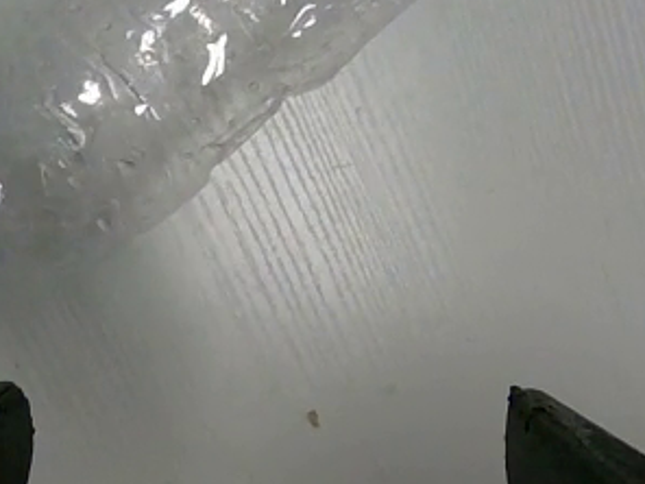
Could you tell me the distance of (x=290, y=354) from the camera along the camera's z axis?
29.0cm

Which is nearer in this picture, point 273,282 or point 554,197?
point 273,282

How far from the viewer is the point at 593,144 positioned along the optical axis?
0.314 metres

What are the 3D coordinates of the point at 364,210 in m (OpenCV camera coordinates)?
(0.014, -0.010, 0.290)

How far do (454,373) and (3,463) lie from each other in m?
0.206

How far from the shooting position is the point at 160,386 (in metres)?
0.277

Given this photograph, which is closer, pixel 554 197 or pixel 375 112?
pixel 375 112

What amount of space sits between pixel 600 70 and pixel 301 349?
144 millimetres

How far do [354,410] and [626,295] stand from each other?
116 mm

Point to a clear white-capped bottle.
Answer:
(203, 40)

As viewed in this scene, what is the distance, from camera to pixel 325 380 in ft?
0.971

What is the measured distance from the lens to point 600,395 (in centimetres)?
33.5

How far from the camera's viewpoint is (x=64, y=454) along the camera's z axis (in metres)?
0.270

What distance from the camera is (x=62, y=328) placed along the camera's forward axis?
264 mm

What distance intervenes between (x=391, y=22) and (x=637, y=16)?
0.094 m

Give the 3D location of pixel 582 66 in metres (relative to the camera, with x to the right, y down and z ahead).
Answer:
(0.091, -0.061, 0.307)

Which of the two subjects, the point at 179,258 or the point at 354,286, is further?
the point at 354,286

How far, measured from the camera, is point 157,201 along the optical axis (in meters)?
0.256
